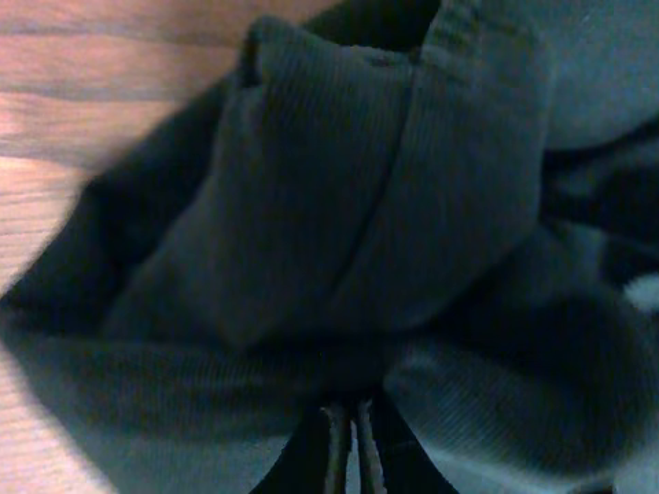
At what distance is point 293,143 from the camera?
0.105 meters

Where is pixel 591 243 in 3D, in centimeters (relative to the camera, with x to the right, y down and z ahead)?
(8.1, -0.1, 13.3)

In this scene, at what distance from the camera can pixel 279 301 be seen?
106mm

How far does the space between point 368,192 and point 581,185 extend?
0.075m

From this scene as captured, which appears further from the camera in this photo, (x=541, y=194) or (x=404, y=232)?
(x=541, y=194)

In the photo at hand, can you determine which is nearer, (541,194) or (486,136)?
(486,136)

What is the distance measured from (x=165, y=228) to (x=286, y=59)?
6.0 cm

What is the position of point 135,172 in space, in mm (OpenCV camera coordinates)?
(-56, -22, 131)

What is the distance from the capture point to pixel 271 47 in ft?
0.353

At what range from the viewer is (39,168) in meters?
0.132

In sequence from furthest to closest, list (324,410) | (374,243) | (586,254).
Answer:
(586,254) > (374,243) > (324,410)

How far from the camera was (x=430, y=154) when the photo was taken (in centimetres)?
10.9

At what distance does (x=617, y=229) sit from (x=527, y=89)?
0.188ft

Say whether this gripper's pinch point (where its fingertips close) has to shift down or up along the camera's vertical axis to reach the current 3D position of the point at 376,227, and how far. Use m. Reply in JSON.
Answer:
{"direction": "up", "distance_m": 0.039}

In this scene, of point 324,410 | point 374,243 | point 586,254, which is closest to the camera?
point 324,410

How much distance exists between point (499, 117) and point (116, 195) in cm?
10.9

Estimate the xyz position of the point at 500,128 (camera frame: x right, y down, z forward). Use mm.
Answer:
(45, -31, 114)

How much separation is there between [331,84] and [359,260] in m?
0.042

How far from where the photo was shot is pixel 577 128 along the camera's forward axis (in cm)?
13.0

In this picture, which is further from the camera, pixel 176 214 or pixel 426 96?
pixel 176 214

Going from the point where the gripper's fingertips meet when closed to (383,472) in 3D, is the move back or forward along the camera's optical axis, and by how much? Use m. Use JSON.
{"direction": "back", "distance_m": 0.036}

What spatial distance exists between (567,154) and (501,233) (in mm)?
42

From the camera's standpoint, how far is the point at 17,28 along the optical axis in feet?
0.395

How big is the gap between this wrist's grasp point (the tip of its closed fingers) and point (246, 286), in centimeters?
3.6

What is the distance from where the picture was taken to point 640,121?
132 mm

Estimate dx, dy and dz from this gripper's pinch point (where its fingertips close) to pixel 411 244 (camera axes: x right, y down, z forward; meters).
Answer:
(0.016, -0.034, 0.015)

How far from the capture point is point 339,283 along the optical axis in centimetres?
10.8
